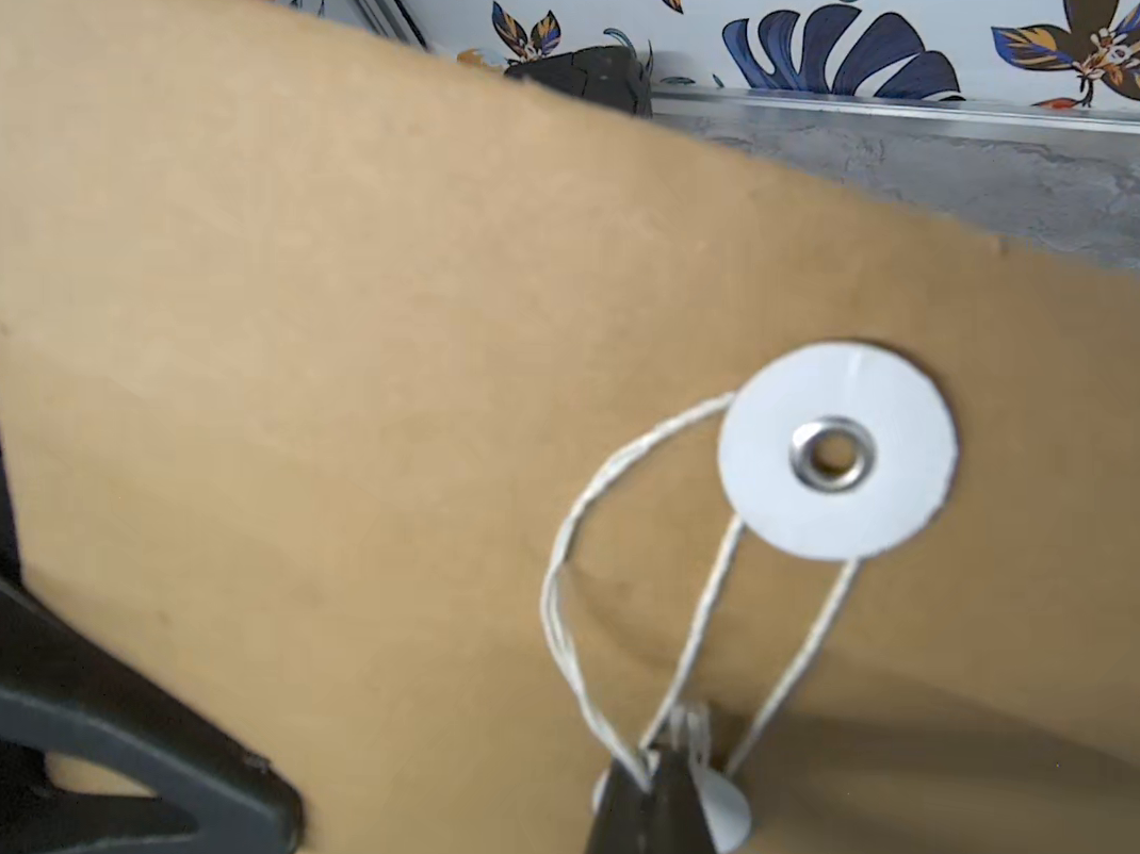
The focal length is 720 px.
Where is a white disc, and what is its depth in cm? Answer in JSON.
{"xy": [840, 390], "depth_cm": 7.2}
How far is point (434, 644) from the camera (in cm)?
10.1
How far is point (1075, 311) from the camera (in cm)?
6.6
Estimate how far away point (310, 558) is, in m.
0.099
